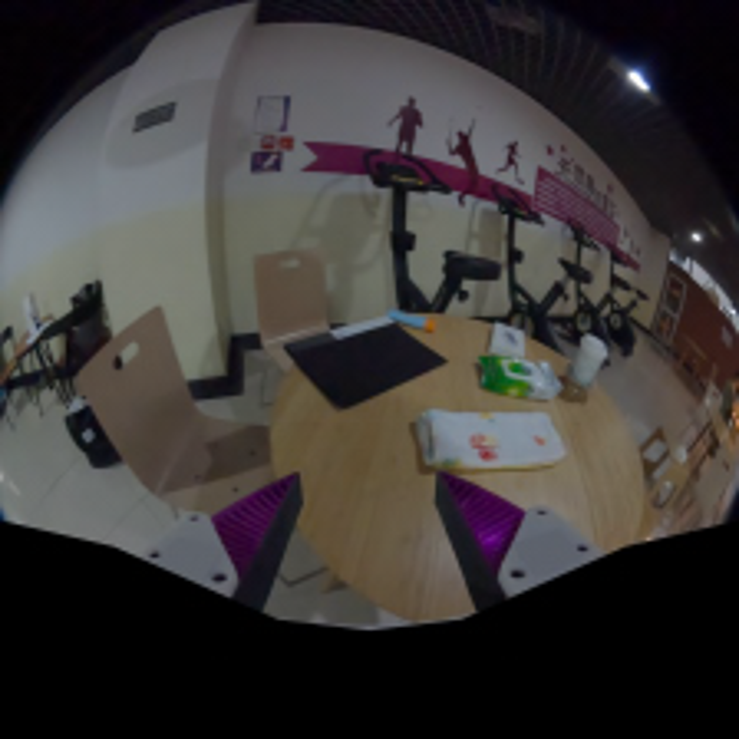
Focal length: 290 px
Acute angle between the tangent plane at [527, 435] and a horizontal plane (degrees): 2 degrees
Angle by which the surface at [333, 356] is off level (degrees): 3 degrees
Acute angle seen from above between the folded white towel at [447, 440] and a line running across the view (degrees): 0 degrees
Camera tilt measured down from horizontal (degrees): 35 degrees
